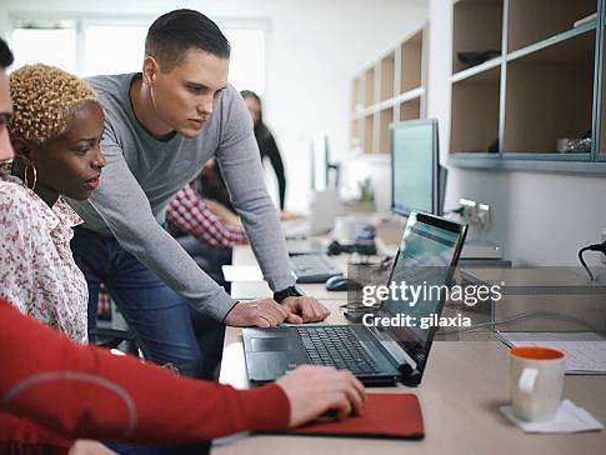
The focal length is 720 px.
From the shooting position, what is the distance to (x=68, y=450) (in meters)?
1.10

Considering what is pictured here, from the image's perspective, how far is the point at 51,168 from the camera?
1350mm

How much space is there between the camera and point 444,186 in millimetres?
2345

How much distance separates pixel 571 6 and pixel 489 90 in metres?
0.58

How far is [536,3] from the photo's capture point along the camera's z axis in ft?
6.85

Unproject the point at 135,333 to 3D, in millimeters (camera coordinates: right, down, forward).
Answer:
(-487, 307, 2067)

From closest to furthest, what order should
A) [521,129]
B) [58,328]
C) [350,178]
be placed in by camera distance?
[58,328] < [521,129] < [350,178]

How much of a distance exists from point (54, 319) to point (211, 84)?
730mm

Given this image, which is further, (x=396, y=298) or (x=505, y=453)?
(x=396, y=298)

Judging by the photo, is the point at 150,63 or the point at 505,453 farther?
the point at 150,63

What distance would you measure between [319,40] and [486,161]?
16.6 feet

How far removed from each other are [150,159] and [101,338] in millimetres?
502

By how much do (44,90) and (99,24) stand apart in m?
5.88

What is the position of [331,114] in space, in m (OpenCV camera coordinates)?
(0.29, -1.13, 7.15)

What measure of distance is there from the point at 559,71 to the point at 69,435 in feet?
5.97

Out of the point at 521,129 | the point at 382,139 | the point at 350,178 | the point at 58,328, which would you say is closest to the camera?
the point at 58,328

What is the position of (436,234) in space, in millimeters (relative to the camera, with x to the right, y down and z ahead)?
(248, 13, 1336)

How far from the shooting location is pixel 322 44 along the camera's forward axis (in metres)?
7.09

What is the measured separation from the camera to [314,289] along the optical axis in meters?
2.08

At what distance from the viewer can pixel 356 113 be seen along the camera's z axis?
20.5 ft

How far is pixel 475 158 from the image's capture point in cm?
240

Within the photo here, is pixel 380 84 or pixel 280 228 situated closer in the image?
pixel 280 228

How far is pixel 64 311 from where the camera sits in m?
1.27
